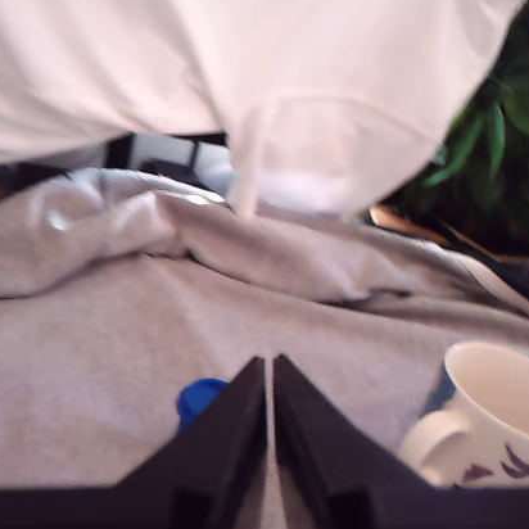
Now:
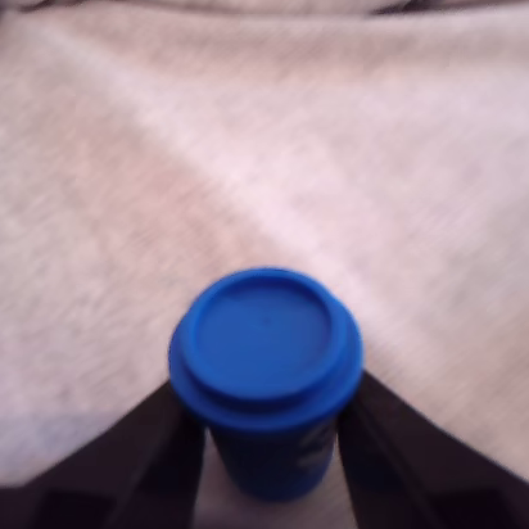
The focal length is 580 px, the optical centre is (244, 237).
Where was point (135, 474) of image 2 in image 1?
on the gripper
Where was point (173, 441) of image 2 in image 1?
on the gripper
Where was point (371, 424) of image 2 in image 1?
on the gripper
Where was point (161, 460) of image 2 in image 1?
on the gripper
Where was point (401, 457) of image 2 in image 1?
on the gripper
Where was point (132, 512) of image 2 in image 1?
on the gripper
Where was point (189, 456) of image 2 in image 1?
on the gripper
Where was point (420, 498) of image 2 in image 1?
on the gripper
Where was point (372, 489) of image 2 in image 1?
on the gripper
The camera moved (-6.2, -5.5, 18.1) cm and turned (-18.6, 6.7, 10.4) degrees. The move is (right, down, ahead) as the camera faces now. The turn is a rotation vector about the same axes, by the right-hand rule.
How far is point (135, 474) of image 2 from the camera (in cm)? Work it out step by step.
In image 1: it moves with the camera, so can't triangulate
Depth ≈ 8.4 cm
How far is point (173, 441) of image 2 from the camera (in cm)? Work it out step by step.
In image 1: it moves with the camera, so can't triangulate
Depth ≈ 10.1 cm
